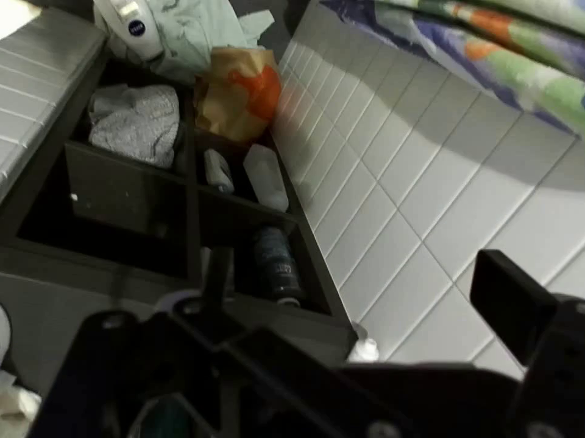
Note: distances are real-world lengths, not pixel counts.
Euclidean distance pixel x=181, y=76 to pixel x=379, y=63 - 605 mm
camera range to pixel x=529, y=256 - 423 mm
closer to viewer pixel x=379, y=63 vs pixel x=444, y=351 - Pixel x=444, y=351
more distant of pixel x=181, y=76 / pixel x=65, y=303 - Pixel x=181, y=76
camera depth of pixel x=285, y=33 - 1252 mm
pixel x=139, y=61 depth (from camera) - 1147 mm
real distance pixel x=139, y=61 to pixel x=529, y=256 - 1051 mm
